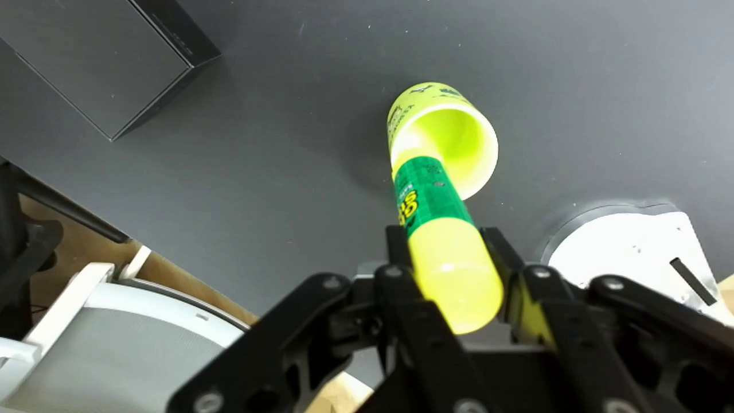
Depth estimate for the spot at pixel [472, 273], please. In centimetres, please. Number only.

13.7

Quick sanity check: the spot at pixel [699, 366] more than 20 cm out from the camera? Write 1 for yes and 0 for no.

0

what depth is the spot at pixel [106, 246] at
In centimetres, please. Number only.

127.7

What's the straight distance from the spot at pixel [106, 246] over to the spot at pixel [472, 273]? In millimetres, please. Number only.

1413

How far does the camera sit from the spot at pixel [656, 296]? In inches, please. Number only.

4.5

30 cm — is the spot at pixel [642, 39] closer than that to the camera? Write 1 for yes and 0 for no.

0

